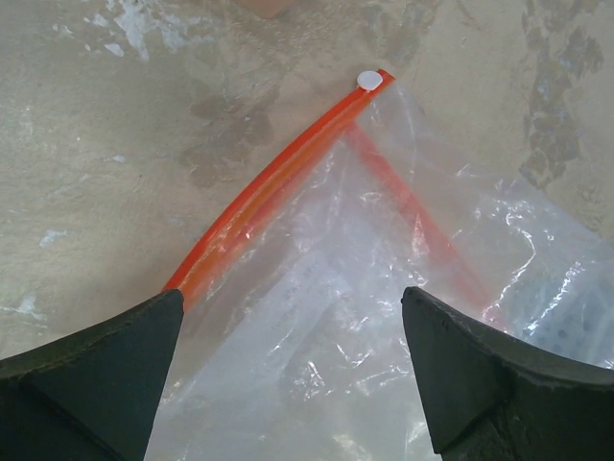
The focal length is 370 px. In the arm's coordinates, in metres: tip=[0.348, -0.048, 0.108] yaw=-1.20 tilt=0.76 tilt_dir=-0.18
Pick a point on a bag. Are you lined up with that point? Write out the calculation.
Bag: pixel (291, 369)
Where the gripper would land if lowered straight down: (230, 248)
Error right in the image ≈ 0.041 m
Error up in the image ≈ -0.095 m
Image right, in the arm's axes = (cos(yaw), sin(yaw)) = (cos(-1.20), sin(-1.20)) = (0.362, -0.932)
Image up, in the arm's axes = (-sin(yaw), cos(yaw)) = (0.932, 0.362)
Move = error right × image right + error up × image up = 0.041 × (0.362, -0.932) + (-0.095) × (0.932, 0.362) = (-0.074, -0.073) m
Goal = tip + move = (0.348, -0.048) + (-0.074, -0.073) = (0.274, -0.121) m
Length of the move = √((-0.074)² + (-0.073)²) = 0.104 m
Lined up (within 0.02 m)? 0.104 ≥ 0.02, so no
